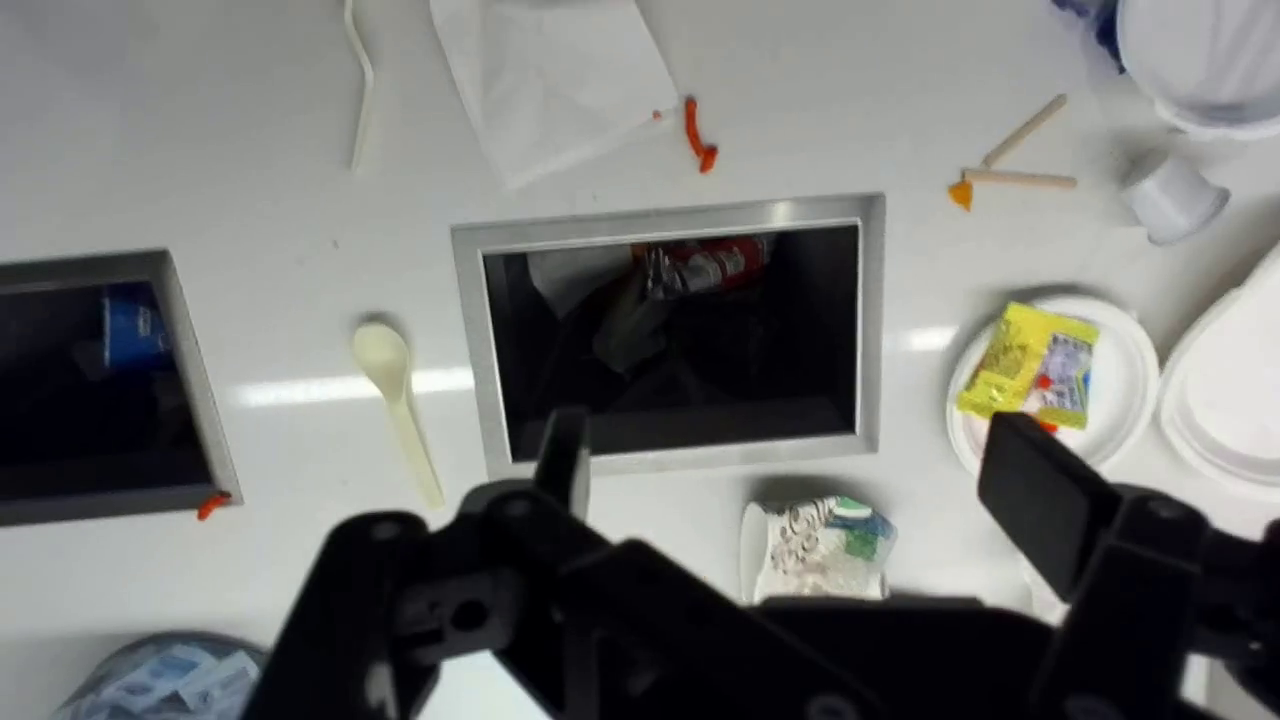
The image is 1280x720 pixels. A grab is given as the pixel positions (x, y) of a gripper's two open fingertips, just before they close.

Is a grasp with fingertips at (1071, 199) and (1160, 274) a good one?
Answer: No

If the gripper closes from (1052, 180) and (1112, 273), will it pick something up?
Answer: No

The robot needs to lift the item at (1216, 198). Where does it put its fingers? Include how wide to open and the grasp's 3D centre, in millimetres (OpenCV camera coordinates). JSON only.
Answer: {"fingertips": [[1112, 221], [1208, 159]], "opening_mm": 68, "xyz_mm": [336, -112, 479]}

